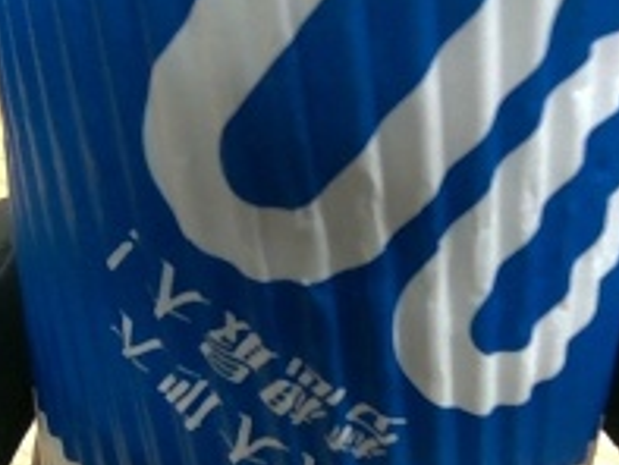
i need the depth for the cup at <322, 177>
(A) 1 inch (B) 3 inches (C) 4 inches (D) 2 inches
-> D
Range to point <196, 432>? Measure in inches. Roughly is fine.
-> 2 inches
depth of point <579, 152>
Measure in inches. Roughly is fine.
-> 2 inches
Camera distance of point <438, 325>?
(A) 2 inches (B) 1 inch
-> A
